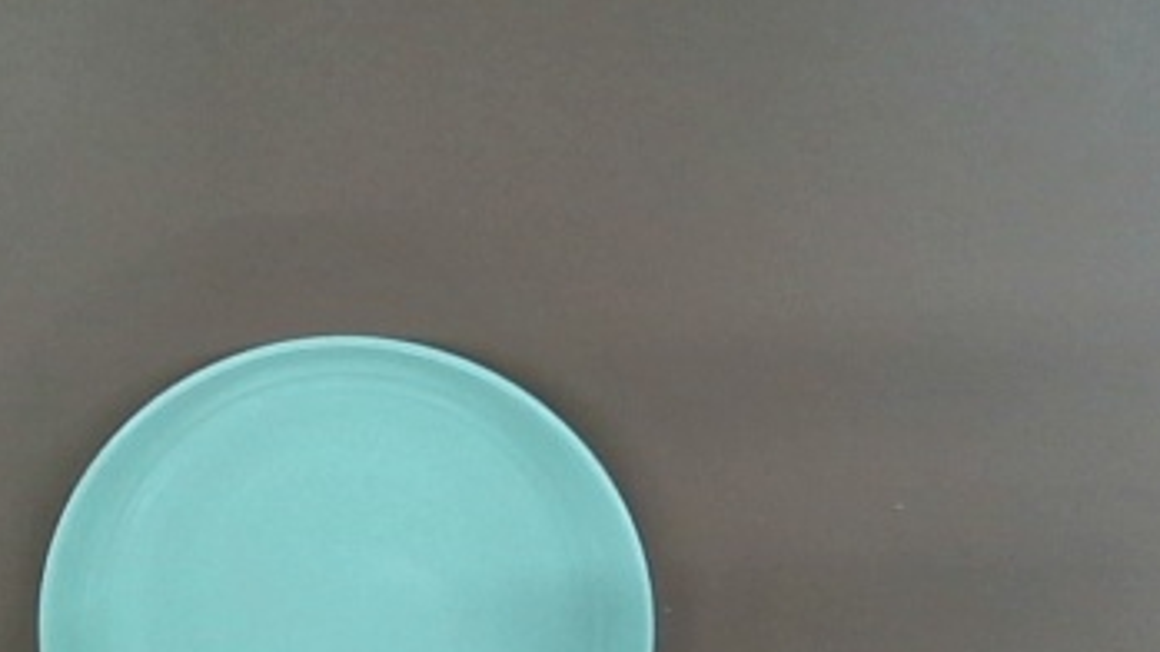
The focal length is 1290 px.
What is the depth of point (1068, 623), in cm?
44.1
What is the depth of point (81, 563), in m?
0.419
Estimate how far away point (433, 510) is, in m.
0.430
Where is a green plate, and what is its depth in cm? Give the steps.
Position in the image: (344, 623)
Edge pixels: (41, 627), (649, 627)
Span in pixels = 649 − 41 = 608 px
Actual span ≈ 19.7 cm
Distance from the camera = focal length × actual span ÷ span in pixels = 1290 × 19.7 ÷ 608 = 41.8 cm
